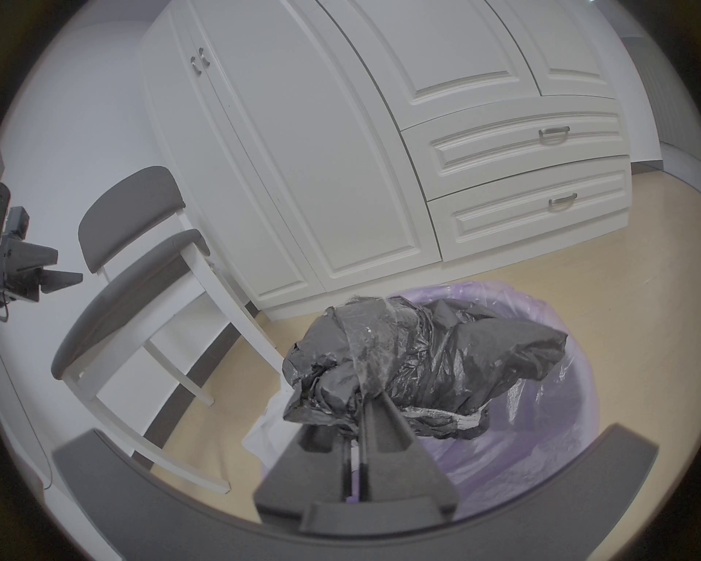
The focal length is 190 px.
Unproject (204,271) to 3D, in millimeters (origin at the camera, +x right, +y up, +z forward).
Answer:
(-218, 13, 239)

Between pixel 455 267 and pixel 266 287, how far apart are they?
2.305ft

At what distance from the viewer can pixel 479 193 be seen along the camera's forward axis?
1.281ft

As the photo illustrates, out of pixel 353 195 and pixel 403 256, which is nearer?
pixel 353 195

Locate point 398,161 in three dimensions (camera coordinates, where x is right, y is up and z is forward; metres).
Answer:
(0.116, 0.288, 0.402)

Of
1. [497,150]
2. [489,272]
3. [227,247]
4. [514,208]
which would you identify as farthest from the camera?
[227,247]

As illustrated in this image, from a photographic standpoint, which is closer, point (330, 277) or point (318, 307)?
point (330, 277)

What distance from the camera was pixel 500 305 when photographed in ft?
0.46

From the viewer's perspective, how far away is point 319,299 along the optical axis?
2.363 feet

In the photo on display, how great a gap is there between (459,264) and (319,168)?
1.586 ft

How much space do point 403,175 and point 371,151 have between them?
0.324 feet

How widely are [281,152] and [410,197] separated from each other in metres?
0.37

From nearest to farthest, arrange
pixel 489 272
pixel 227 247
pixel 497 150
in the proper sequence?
pixel 497 150
pixel 489 272
pixel 227 247

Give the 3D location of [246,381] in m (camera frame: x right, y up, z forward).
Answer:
(-0.365, -0.356, 0.567)

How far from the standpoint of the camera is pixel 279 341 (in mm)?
709

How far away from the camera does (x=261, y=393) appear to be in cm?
49.4

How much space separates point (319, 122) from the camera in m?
0.38

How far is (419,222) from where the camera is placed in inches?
18.69

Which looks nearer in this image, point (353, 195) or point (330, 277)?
point (353, 195)

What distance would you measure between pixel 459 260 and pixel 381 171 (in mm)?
332

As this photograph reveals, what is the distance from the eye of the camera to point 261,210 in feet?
1.81

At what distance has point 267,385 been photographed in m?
0.52

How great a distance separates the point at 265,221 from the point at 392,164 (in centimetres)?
42.4
